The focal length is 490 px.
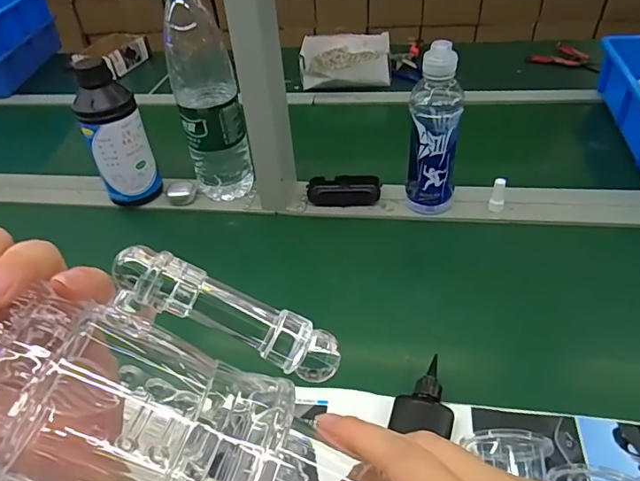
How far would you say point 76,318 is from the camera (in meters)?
0.17

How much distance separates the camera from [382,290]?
71.3cm

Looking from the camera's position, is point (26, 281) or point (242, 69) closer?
point (26, 281)

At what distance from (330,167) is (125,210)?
0.47 metres

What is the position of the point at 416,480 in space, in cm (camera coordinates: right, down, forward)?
(3.4, 8.5, 17.5)

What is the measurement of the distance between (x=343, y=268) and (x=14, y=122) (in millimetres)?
966

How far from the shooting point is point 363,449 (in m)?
0.19

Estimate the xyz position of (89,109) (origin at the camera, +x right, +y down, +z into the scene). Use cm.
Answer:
(-32.0, -18.2, 68.1)

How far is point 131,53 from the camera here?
127.2 cm

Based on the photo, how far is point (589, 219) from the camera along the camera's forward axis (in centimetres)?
69.8

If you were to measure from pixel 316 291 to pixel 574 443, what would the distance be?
0.41 metres

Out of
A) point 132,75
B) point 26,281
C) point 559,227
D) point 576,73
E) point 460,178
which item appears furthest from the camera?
point 132,75

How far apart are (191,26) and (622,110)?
708mm

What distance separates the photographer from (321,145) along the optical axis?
43.08 inches

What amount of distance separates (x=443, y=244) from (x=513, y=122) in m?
0.43

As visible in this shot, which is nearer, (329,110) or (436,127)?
(436,127)

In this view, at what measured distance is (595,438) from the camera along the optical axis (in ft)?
1.49

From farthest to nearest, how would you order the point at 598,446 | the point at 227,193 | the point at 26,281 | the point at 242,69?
the point at 227,193 → the point at 242,69 → the point at 598,446 → the point at 26,281

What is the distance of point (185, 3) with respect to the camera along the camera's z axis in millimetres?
624

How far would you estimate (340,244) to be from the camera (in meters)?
0.76

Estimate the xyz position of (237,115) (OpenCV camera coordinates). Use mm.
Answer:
(-121, -183, 721)

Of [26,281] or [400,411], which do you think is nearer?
[26,281]

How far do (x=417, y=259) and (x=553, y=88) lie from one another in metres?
0.62
